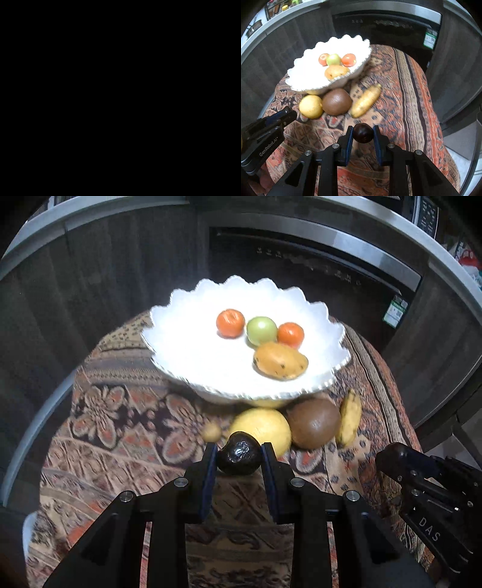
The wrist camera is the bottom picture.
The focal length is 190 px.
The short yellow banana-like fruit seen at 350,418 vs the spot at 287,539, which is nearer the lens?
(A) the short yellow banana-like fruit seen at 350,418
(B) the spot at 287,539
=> B
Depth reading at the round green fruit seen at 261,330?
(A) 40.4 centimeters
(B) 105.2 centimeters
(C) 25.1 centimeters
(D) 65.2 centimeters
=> C
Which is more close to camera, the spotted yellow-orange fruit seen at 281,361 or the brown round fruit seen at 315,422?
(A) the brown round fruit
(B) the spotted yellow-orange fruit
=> A
